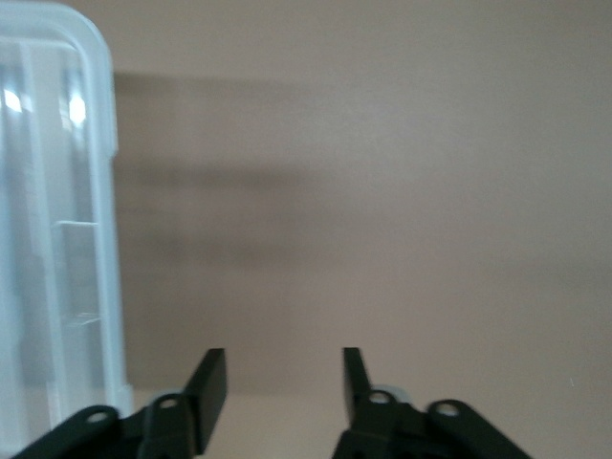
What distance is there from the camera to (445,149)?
45.7cm

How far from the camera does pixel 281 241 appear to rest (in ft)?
1.579

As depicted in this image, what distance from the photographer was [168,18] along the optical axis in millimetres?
426

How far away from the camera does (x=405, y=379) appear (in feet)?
1.714

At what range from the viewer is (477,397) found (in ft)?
1.736

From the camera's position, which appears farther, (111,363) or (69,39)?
(111,363)

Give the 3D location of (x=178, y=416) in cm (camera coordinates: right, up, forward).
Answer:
(-3.8, -5.4, 10.7)

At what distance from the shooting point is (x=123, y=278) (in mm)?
492

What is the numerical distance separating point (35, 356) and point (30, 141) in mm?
185

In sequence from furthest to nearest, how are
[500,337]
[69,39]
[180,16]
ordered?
[500,337], [180,16], [69,39]

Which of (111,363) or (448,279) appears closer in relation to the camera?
(111,363)

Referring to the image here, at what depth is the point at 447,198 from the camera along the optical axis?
470 mm

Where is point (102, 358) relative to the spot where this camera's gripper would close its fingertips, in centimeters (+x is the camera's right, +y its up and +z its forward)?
(-16.6, -5.0, 15.2)

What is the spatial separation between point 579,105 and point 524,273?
0.218m

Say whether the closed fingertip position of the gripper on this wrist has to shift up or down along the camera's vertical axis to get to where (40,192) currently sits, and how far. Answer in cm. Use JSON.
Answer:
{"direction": "up", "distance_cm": 9.1}

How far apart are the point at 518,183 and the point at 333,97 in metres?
0.258

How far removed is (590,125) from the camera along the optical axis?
0.452 m

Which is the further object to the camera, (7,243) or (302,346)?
(302,346)

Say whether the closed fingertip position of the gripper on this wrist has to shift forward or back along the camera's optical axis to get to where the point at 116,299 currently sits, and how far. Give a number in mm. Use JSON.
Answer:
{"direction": "forward", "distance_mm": 138}

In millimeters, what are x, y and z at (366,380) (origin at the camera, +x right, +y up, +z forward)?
(20, -52, 130)

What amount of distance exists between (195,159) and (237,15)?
17.4 centimetres

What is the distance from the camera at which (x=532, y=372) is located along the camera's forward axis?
0.521 metres

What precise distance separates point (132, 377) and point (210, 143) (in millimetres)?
347

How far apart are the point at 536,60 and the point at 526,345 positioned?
0.372 m

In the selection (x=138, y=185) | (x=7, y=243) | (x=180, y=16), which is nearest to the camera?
(x=7, y=243)

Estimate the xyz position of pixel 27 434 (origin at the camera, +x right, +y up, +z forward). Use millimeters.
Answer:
(-260, -188, 340)

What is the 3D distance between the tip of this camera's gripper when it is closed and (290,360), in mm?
373
